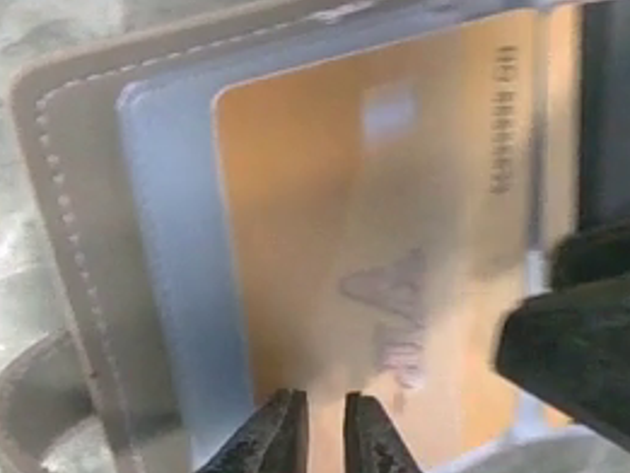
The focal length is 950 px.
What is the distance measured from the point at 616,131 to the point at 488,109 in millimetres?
25

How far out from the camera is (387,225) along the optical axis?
14.2 cm

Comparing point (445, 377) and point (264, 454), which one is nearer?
point (264, 454)

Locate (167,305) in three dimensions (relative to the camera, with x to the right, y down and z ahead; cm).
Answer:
(-2.1, 1.0, 13.9)

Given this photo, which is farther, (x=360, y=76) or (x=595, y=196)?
(x=595, y=196)

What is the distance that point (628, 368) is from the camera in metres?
0.129

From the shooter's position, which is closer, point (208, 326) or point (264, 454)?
point (264, 454)

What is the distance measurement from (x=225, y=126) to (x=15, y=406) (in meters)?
0.059

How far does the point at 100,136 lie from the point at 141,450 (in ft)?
0.172

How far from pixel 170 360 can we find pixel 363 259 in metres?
0.033

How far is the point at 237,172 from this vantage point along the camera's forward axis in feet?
0.430

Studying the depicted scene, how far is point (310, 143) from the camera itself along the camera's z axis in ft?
0.432

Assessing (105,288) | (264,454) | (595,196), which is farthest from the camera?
(595,196)

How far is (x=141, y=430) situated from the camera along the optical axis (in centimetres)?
14.8

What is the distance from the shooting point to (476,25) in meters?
0.135

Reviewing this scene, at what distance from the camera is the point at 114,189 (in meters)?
0.130

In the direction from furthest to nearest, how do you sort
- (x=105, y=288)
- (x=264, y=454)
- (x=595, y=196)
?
(x=595, y=196)
(x=105, y=288)
(x=264, y=454)

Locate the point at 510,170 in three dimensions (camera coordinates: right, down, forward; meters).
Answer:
(0.031, -0.010, 0.149)

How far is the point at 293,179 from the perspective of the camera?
0.133 metres

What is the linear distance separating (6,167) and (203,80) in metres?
0.040

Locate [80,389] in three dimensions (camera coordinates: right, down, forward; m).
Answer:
(-0.038, 0.025, 0.156)

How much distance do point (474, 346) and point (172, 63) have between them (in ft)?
0.231

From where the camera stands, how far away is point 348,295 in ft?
0.475
